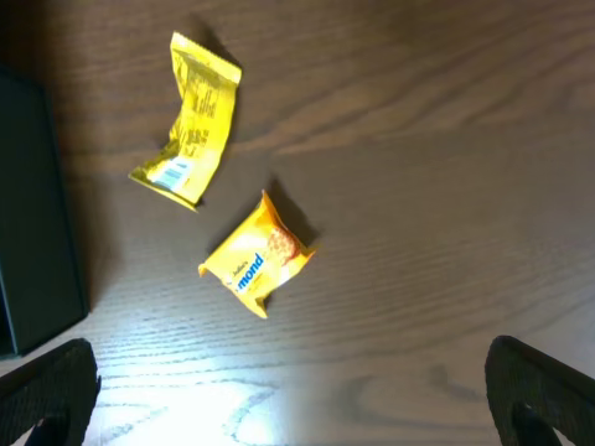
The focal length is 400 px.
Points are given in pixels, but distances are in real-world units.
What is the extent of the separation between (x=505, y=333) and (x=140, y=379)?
288 mm

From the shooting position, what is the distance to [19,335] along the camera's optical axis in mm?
232

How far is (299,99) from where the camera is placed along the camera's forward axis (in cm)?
30.0

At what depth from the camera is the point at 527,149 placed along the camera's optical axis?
30.9cm

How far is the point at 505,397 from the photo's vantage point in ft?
0.281

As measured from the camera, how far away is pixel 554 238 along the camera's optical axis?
1.032 ft

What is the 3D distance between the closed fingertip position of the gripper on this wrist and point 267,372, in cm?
23.6

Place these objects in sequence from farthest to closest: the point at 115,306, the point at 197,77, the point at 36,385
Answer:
the point at 115,306 → the point at 197,77 → the point at 36,385

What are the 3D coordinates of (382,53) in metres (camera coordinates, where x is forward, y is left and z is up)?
(0.300, -0.063, 0.126)

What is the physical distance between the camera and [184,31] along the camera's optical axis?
294mm

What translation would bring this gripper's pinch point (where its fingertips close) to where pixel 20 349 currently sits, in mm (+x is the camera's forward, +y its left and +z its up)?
(137, 161, -41)

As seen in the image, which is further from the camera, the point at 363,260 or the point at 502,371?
the point at 363,260

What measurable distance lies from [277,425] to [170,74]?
28.3cm

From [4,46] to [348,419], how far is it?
0.389 meters

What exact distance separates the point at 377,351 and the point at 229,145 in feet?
0.641

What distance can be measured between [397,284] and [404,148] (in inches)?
4.10

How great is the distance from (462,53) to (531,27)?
0.178 feet

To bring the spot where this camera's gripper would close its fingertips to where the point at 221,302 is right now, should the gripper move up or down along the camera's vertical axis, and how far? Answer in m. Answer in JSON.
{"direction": "down", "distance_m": 0.027}

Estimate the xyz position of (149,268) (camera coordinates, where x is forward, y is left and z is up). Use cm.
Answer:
(30.6, 11.4, -3.5)

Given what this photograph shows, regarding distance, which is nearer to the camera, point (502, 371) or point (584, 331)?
point (502, 371)

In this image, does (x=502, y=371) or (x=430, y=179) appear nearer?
(x=502, y=371)

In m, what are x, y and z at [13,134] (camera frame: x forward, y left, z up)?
(0.262, 0.191, 0.060)

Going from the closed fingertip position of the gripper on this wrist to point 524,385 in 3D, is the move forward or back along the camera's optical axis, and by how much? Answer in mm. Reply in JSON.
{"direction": "back", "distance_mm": 17}

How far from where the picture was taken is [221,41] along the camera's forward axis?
11.63 inches

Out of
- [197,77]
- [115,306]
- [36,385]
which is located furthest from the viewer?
[115,306]

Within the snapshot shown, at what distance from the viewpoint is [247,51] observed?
0.972 feet

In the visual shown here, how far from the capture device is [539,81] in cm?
30.5
